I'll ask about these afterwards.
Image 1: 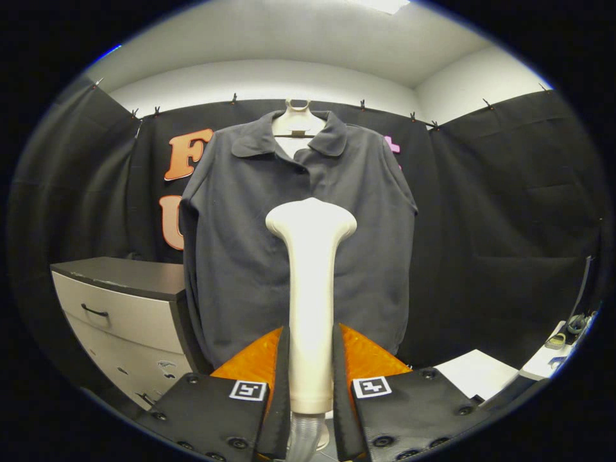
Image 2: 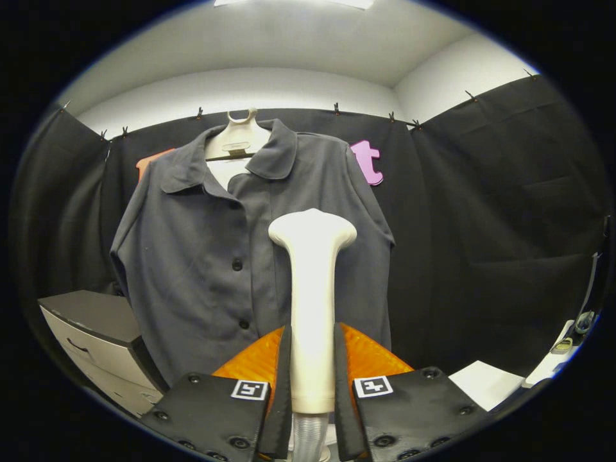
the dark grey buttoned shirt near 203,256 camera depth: 0.280 metres.
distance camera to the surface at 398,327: 0.974 metres.
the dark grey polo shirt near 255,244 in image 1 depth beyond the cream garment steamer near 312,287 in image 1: 0.216 metres.
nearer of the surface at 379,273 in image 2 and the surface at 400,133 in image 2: The surface at 379,273 in image 2.
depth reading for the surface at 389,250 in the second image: 0.295 metres.
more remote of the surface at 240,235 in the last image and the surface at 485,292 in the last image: The surface at 485,292 in the last image.
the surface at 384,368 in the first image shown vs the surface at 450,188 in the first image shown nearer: The surface at 384,368 in the first image shown.
